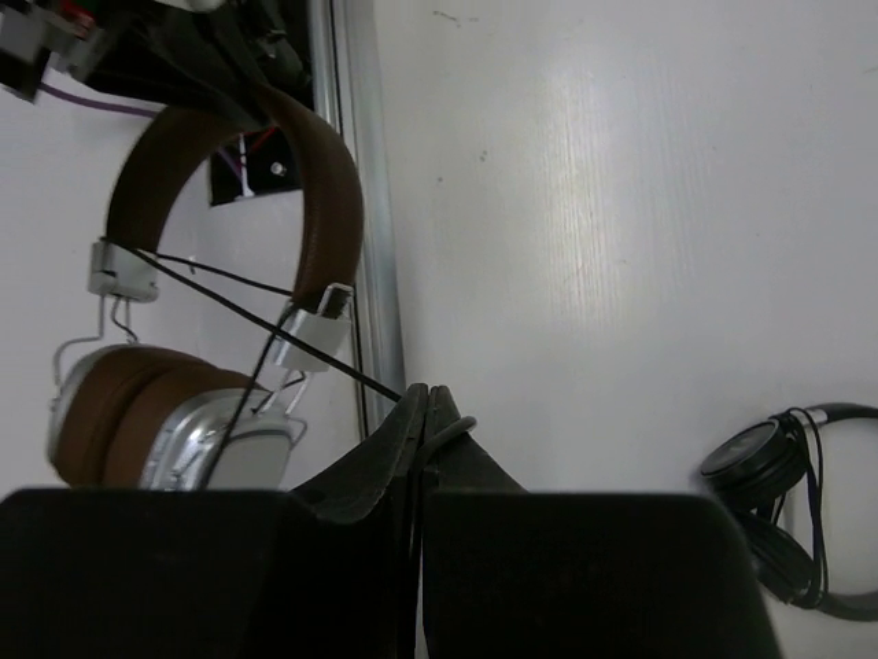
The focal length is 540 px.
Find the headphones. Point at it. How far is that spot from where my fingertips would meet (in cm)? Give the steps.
Where the fingertips would meet: at (429, 395), depth ≈ 14.9 cm
Headphones: at (751, 472), depth ≈ 34.6 cm
Ahead = object depth - fingertip depth = 34.6 - 14.9 = 19.7 cm
Right of the fingertips ≈ 20.0 cm
Down from the fingertips ≈ 7.6 cm
Straight-line distance = √(ahead² + right² + down²) = √(19.7² + 20.0² + 7.6²) = 29.1 cm
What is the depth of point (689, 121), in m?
0.42
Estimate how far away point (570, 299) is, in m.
0.43
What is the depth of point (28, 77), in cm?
19.6
